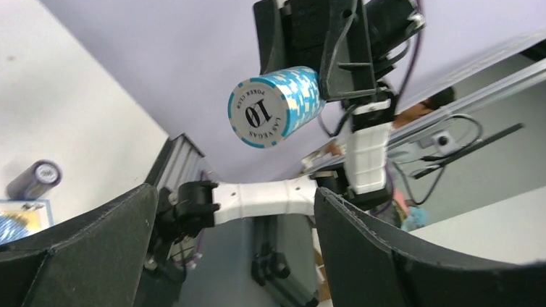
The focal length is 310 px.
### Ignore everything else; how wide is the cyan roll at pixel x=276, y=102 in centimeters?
3.5

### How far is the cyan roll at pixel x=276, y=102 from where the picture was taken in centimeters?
16.4

